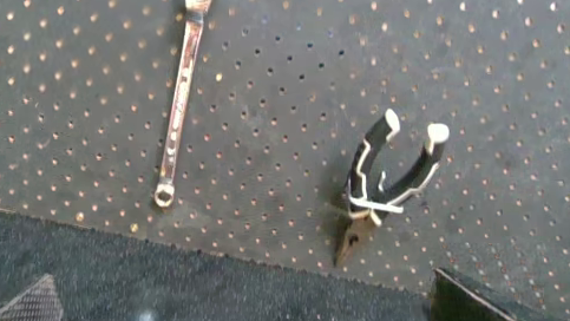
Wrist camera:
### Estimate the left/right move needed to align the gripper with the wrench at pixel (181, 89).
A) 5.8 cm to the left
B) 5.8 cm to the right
A)

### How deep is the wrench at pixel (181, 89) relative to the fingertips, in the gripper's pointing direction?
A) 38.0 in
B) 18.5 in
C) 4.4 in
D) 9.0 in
D)

